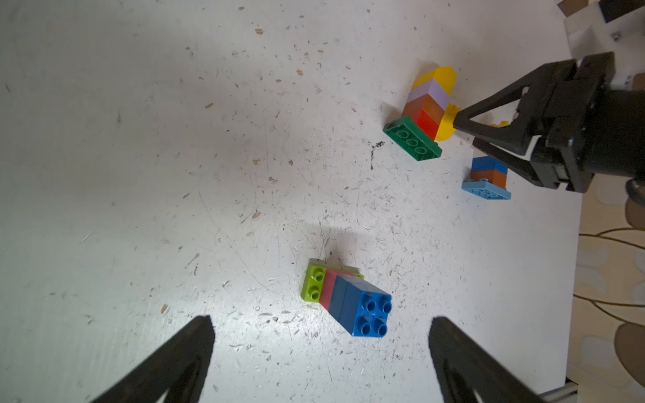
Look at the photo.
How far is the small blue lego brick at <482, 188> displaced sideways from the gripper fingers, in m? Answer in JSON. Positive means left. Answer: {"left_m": -0.213}
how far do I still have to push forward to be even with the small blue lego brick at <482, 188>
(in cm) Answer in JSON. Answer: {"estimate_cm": 21.1}
